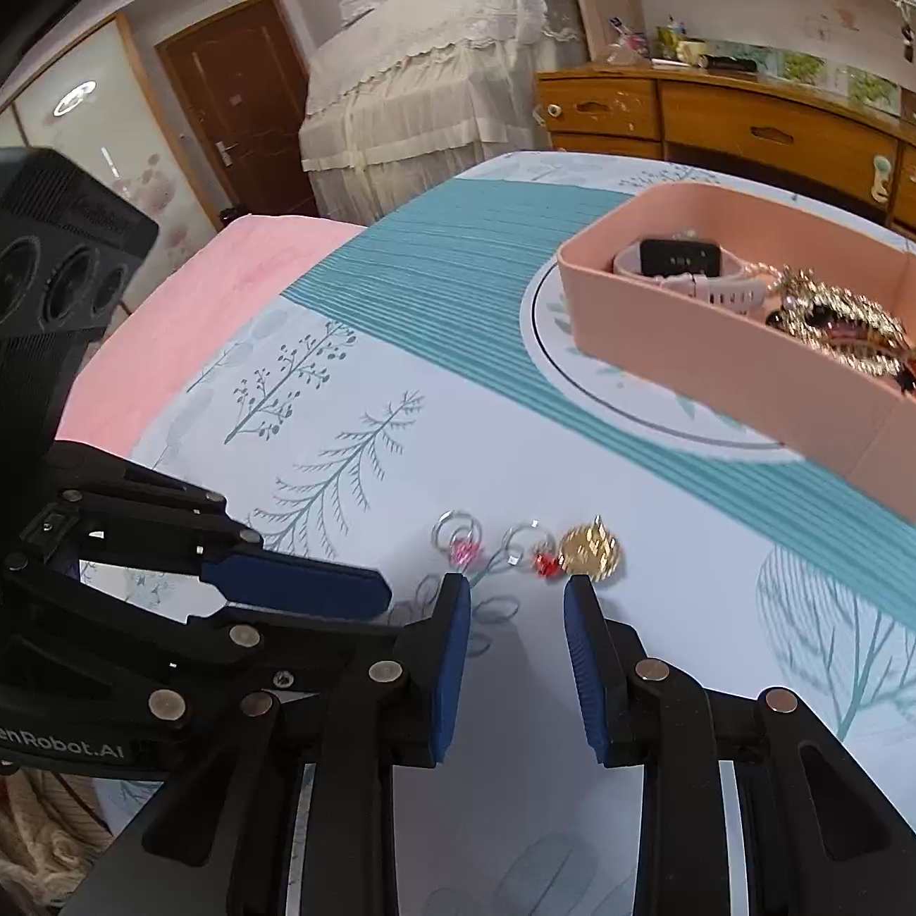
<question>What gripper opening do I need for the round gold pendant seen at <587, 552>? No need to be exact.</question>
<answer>2 centimeters.</answer>
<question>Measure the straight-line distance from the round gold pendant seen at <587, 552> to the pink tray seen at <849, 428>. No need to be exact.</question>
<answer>10 centimeters.</answer>
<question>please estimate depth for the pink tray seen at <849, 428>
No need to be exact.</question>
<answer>11 centimeters.</answer>
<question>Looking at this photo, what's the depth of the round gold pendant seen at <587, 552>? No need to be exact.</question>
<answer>13 centimeters.</answer>
